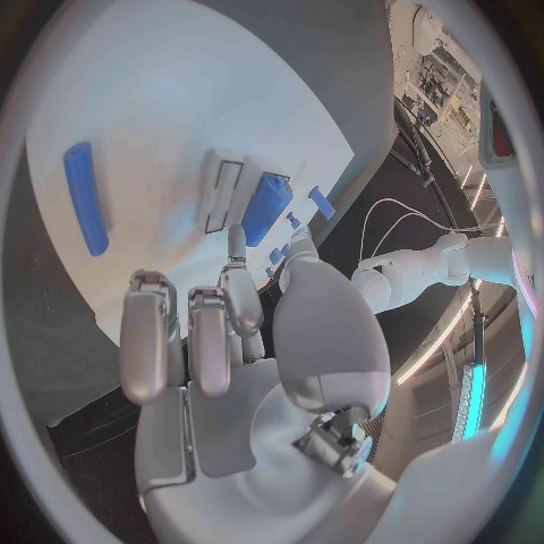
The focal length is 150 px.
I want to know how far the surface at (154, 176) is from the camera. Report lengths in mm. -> 70mm
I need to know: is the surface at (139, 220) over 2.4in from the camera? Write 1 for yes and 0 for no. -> 1
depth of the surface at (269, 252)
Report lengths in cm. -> 28.5cm
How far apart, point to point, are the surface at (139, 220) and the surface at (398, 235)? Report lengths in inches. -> 31.0in
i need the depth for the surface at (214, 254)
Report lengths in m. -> 0.177m
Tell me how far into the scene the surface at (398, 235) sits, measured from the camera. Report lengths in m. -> 0.509m
